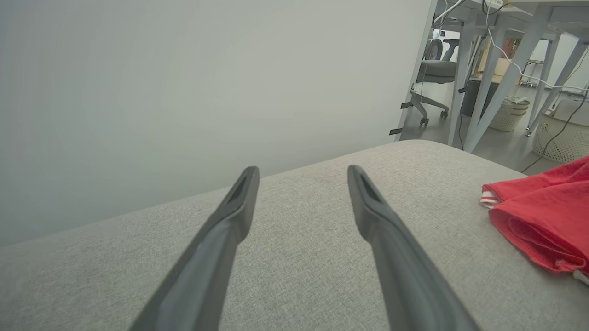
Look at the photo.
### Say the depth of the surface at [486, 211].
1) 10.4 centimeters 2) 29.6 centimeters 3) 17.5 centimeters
2) 29.6 centimeters

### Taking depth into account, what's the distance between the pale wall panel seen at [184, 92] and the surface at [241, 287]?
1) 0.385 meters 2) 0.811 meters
1) 0.385 meters

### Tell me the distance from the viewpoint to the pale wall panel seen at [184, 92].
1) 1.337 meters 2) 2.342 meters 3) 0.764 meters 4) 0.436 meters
4) 0.436 meters

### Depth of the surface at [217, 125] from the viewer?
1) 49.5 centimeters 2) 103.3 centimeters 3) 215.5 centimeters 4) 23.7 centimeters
1) 49.5 centimeters

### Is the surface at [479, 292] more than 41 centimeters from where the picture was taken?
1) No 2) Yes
1) No

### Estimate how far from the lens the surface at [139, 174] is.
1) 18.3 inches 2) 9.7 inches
1) 18.3 inches

